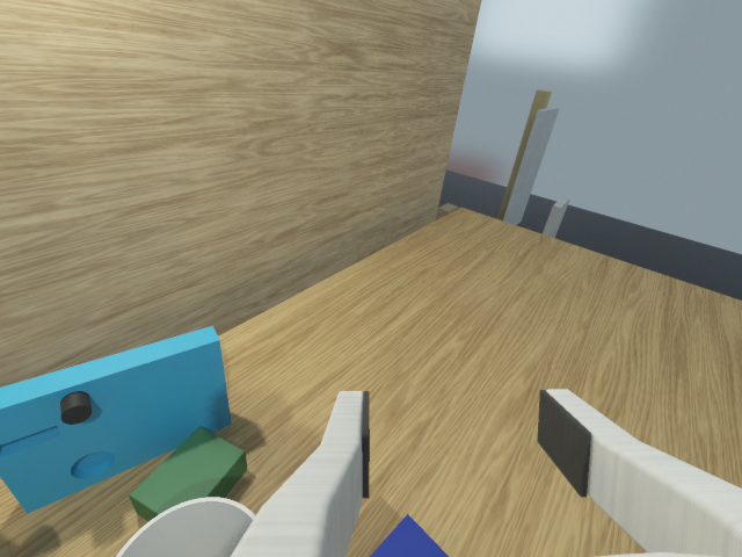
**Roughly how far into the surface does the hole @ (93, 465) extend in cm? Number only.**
1.1

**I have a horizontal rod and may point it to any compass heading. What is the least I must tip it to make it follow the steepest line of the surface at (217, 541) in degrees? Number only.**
86

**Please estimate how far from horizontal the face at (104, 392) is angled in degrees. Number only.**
90

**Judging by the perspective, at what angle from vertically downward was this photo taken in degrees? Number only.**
58

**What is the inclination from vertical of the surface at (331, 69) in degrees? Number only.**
0

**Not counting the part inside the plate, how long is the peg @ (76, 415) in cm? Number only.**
1.7

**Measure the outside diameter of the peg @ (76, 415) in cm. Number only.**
2.0

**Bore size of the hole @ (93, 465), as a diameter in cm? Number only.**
3.4

